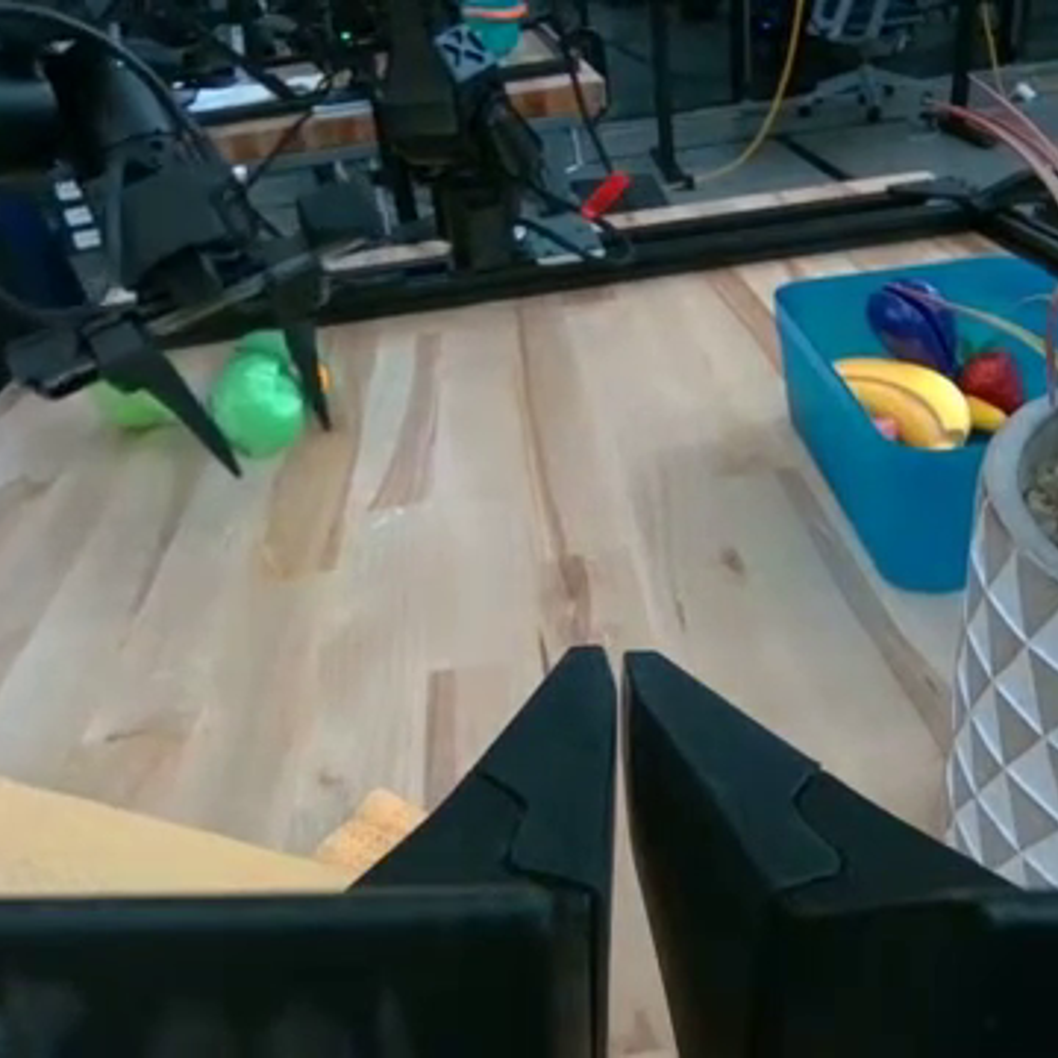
<question>depth of the purple toy eggplant</question>
<answer>0.463 meters</answer>
<question>Would you say the purple toy eggplant is wider than 0.02 meters? True or false?</question>
<answer>true</answer>
<question>Distance between the yellow banana at pixel (900, 392) and the purple toy eggplant at pixel (915, 324) please</question>
<answer>0.042 meters</answer>
<question>From this vantage point, how far off is the yellow banana at pixel (900, 392)?</question>
<answer>0.445 meters</answer>
